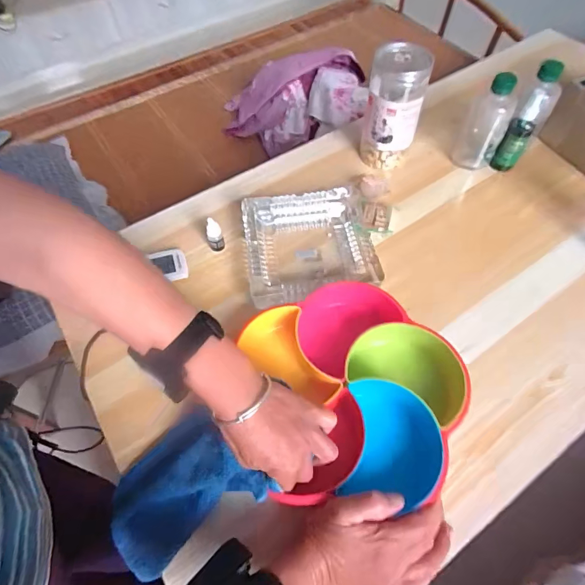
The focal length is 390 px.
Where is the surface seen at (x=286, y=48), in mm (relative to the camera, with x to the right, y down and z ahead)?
(-24, -942, 1506)

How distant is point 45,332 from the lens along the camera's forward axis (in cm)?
89.7

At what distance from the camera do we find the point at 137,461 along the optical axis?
0.434 meters

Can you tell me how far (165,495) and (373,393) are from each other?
0.242m

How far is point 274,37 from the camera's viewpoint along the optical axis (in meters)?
1.559

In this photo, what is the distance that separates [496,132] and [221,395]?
0.571 m

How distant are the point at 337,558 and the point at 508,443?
235 millimetres

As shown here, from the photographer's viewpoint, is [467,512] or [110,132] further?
[110,132]

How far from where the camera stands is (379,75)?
549 mm

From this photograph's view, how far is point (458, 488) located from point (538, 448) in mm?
104

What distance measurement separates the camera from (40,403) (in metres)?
0.959

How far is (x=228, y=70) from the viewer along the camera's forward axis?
1.444 metres

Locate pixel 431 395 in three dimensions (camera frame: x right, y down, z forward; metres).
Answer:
(0.166, 0.123, 0.465)

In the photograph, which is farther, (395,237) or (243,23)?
(243,23)

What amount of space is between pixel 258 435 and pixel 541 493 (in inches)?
29.54

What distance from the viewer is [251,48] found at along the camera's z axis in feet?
4.970

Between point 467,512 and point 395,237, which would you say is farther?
point 395,237

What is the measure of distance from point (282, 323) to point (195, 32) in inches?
82.21

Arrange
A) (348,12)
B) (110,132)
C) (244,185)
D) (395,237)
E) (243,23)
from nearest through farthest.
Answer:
(395,237)
(244,185)
(110,132)
(348,12)
(243,23)

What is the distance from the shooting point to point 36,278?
10.72 inches

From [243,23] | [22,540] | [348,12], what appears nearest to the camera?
[22,540]

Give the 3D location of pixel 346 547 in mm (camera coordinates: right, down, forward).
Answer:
(47, 221, 338)

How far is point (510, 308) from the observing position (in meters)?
0.533
